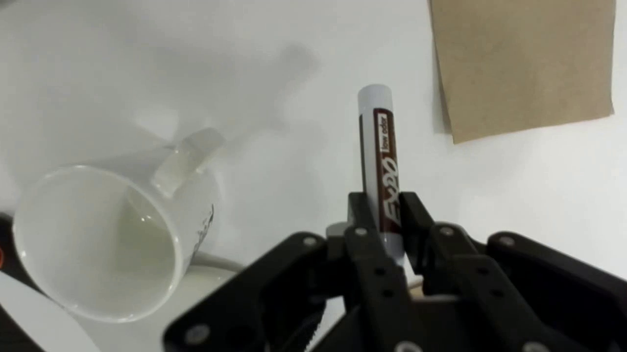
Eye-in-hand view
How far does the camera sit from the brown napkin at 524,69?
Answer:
228 mm, roughly.
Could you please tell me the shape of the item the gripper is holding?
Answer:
It is a long, thin cylinder.
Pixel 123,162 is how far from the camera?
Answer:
Looks like 206 mm.
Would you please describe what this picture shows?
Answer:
A black gripper holds a white Expo marker with a dark red label above a white surface, with a white mug on the left and a flat brown napkin-like piece at the top right.
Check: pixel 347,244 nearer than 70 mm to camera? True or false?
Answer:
false
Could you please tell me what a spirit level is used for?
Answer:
A spirit level is used to check whether a surface is perfectly horizontal or vertical.
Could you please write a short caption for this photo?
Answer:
A black gripper lifts a marker near a white mug.
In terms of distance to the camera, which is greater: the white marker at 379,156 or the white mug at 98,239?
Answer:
The white mug is the farther one.
